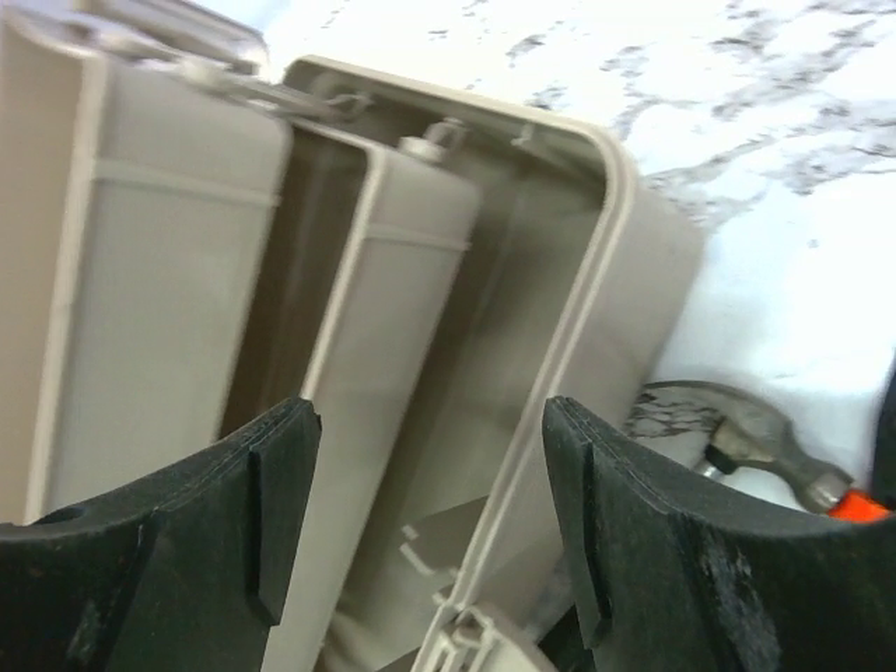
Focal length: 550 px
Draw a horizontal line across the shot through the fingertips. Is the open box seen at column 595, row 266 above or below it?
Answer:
above
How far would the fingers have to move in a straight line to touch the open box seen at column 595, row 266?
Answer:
approx. 63 millimeters
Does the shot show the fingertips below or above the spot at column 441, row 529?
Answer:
above
